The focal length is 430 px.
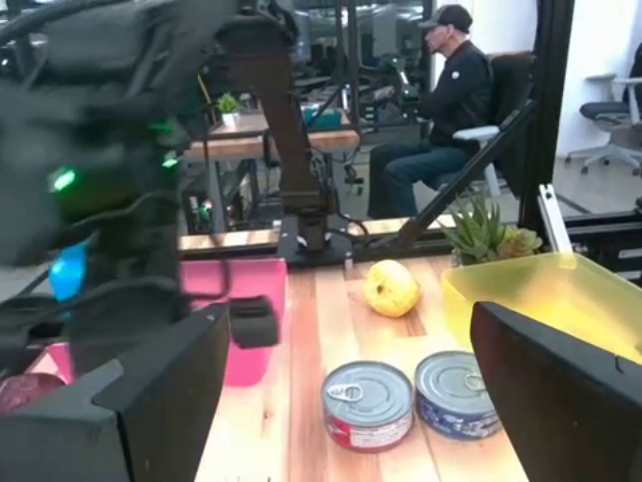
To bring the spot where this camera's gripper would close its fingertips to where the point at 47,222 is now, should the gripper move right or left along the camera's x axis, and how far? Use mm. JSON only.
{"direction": "left", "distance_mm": 136}

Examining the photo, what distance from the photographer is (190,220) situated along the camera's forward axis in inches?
99.28

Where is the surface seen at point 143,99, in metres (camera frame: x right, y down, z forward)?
(-0.098, -0.078, 0.238)

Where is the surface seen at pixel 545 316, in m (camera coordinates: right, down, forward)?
(0.276, 0.093, 0.531)

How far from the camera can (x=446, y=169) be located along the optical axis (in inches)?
84.58

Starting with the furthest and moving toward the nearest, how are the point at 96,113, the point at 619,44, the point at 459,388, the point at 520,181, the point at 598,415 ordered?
the point at 619,44 → the point at 520,181 → the point at 459,388 → the point at 96,113 → the point at 598,415

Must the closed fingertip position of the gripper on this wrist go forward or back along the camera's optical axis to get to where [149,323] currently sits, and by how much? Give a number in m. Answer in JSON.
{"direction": "forward", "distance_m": 0.121}

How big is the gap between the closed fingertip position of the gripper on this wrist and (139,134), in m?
0.188

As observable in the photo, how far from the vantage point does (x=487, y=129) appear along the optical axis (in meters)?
1.967

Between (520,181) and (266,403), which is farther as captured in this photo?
(520,181)

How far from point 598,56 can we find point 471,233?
3906 mm

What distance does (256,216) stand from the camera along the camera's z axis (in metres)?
2.733

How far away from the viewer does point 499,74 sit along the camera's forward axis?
2.090m

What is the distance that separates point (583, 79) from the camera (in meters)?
3.588

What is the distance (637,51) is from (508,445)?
4.307m

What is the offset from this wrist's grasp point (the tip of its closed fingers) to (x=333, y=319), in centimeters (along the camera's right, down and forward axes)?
(0.7, 8.3, 46.1)

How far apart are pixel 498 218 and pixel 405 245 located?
17.8 centimetres

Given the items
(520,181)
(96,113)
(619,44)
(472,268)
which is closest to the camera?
(96,113)

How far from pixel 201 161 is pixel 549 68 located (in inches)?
60.87

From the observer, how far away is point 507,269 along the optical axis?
53.1 centimetres

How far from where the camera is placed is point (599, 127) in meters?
3.710

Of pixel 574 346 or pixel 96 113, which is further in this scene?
pixel 96 113

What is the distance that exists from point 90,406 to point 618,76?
4539 millimetres

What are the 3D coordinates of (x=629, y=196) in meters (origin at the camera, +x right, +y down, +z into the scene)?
(2.231, -0.324, 3.120)

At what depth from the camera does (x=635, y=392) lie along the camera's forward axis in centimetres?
6.2

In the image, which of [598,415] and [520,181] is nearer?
[598,415]
